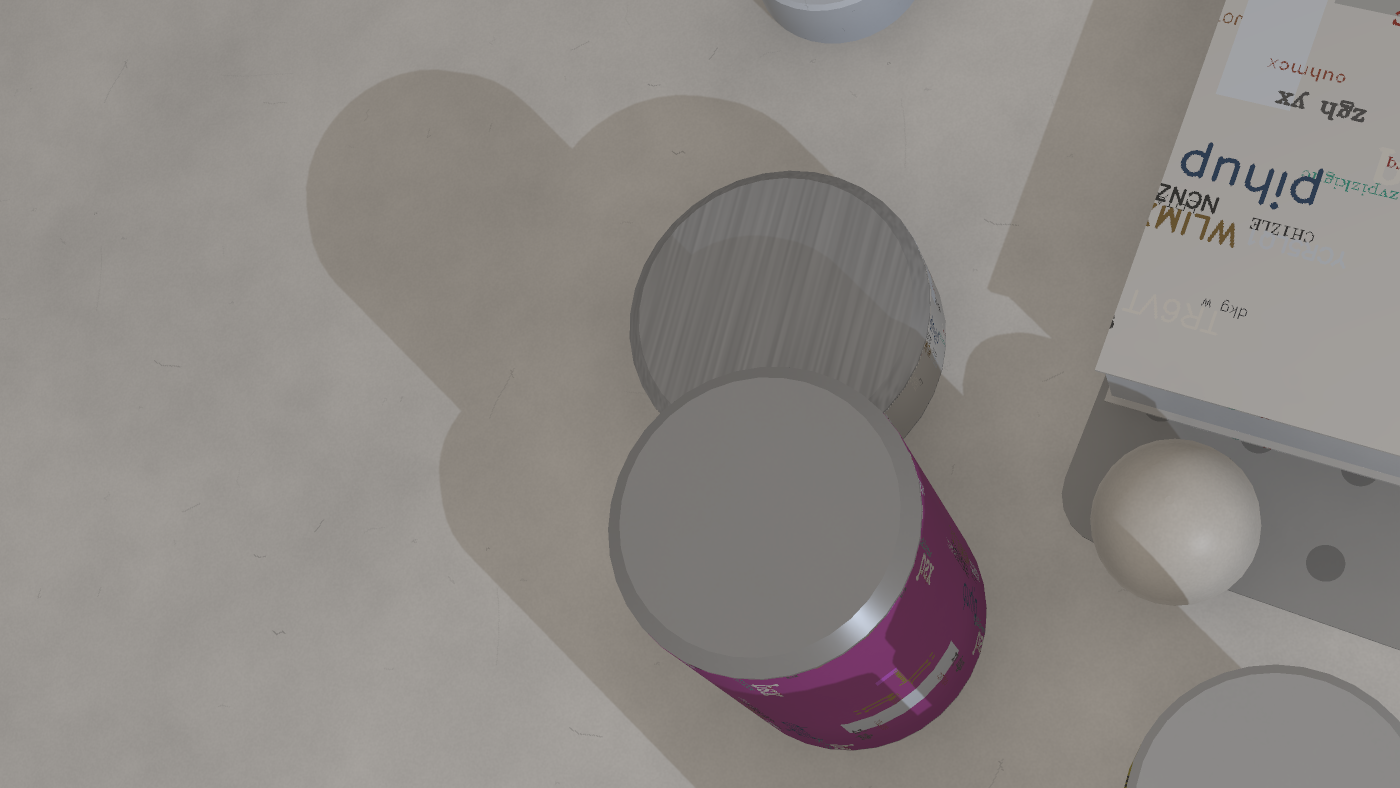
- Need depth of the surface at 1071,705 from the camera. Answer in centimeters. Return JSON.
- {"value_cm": 56.3}
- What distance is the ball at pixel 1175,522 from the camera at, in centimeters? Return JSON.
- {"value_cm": 52.7}
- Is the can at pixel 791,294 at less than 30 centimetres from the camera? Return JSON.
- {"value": false}
